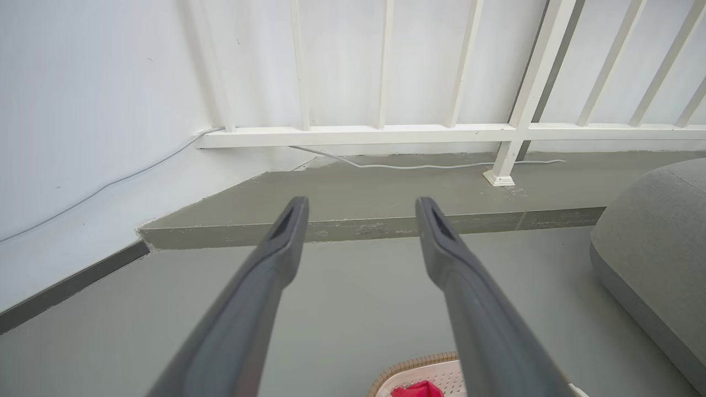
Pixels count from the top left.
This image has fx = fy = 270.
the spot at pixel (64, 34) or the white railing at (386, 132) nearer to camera spot at pixel (64, 34)
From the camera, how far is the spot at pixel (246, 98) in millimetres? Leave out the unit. 714
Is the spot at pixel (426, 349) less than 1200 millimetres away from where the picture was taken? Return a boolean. True
